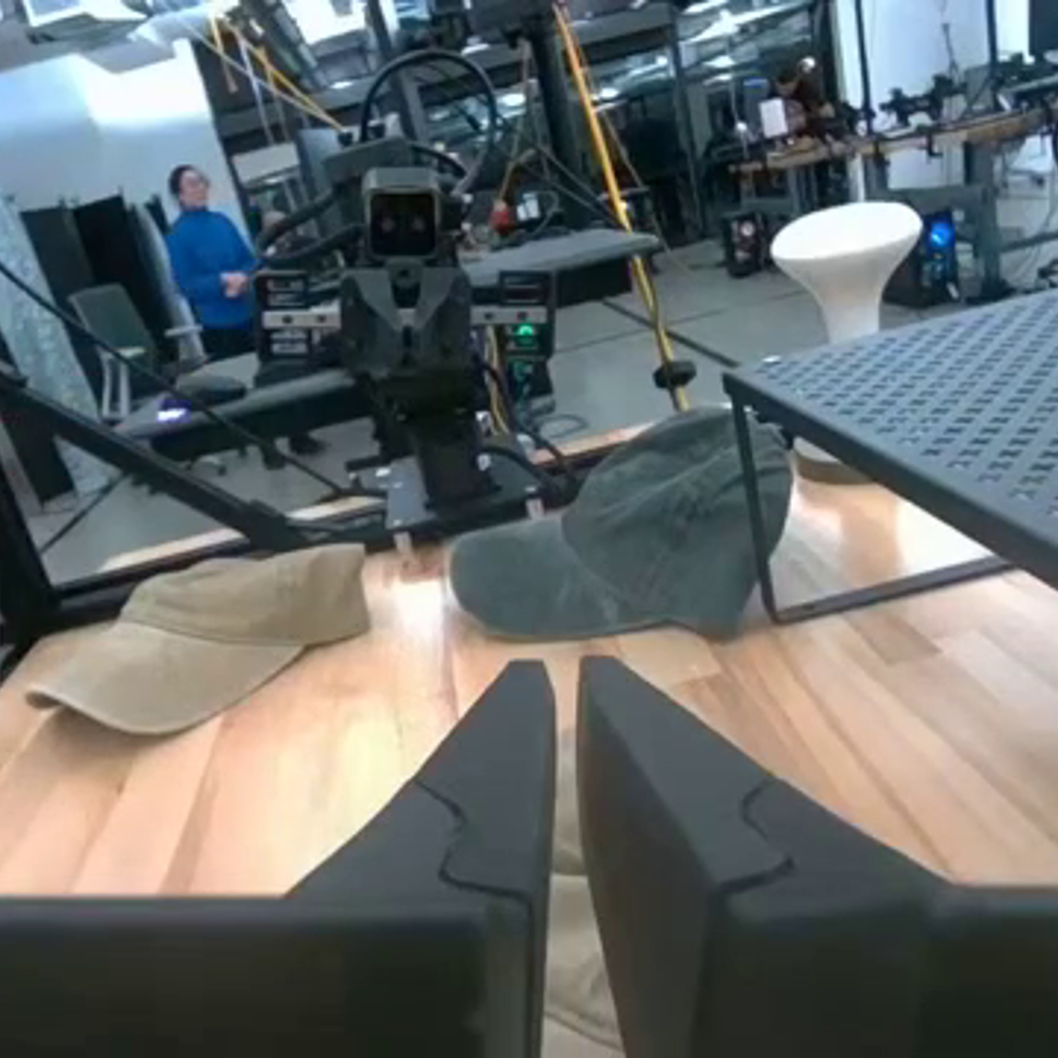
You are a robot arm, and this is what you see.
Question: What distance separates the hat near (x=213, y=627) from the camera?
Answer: About 58.9cm

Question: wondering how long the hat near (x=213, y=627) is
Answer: About 19.4cm

